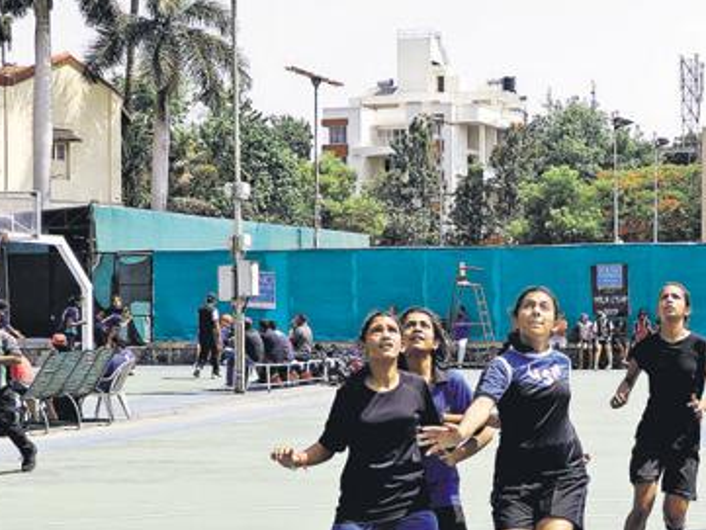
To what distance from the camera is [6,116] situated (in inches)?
2030

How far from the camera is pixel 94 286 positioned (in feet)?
129

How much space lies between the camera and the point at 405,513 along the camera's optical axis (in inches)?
290

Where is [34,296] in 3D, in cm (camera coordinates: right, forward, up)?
(-724, 3937, -71)

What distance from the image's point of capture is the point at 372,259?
120ft

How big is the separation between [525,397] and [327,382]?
24.1 metres

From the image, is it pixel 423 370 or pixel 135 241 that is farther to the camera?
pixel 135 241

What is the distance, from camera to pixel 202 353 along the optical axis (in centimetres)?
3458

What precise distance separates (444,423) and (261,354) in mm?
22675

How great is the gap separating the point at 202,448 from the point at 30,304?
818 inches

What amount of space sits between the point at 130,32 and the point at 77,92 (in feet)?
12.1

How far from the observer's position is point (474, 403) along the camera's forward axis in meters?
7.51

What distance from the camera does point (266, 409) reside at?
84.4ft

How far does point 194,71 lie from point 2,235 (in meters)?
23.0

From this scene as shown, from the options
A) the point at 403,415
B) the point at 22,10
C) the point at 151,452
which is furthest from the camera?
the point at 22,10

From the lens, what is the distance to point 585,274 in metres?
35.3

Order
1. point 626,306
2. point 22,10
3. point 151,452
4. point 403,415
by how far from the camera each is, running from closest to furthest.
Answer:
point 403,415
point 151,452
point 626,306
point 22,10

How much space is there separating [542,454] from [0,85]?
45772mm

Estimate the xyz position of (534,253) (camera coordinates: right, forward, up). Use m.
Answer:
(3.84, 36.09, 0.25)

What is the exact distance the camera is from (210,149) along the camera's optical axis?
7995cm

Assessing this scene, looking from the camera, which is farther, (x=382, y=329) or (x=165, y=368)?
(x=165, y=368)

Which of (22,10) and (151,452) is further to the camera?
(22,10)

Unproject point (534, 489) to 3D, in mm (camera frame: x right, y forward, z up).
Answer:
(807, 7603, -998)
